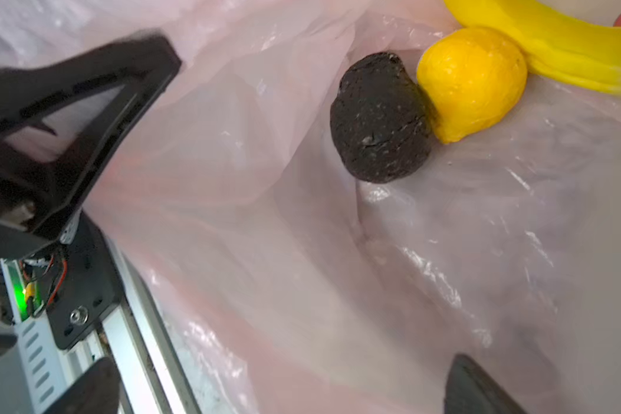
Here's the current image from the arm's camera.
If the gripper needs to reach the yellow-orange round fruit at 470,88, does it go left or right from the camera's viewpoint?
right
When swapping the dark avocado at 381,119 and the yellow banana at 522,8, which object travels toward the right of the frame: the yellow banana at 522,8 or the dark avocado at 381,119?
the dark avocado
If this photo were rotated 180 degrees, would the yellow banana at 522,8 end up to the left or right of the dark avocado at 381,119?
left
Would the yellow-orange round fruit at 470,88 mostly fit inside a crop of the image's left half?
no
